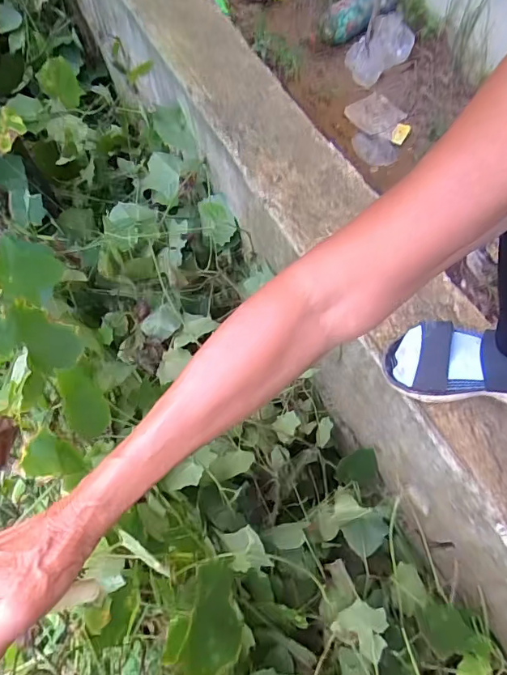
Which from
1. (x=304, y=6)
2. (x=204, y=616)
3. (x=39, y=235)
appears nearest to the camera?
(x=204, y=616)

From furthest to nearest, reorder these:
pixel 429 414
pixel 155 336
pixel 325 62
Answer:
pixel 325 62
pixel 155 336
pixel 429 414

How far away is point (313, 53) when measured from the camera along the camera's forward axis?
1.116 meters

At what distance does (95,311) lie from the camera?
3.341 feet

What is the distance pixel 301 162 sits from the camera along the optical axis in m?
0.779

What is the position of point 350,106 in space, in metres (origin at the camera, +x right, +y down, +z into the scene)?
(0.226, -0.540, 1.087)

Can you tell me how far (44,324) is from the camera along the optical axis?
592 mm

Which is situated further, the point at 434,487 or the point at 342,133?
the point at 342,133

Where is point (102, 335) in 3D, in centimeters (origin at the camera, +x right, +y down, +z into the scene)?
(-28.3, -0.4, 89.3)

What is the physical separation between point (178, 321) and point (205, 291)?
0.344 ft

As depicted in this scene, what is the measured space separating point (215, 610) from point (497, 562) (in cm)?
34.6

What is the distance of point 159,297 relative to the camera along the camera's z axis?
3.248ft

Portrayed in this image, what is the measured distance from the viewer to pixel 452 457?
0.579 metres

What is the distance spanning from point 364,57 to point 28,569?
1.255 metres

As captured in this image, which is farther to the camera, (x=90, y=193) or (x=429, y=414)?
(x=90, y=193)

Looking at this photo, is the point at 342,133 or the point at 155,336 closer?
the point at 155,336

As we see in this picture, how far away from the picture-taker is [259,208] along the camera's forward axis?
2.491 feet

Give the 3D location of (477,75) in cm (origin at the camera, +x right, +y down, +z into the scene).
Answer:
(56.2, -65.8, 116.1)

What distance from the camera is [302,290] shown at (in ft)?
0.995

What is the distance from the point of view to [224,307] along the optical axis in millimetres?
1161

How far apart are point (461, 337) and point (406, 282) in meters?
0.355

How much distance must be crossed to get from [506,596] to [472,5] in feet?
4.013

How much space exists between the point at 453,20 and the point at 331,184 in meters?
0.761
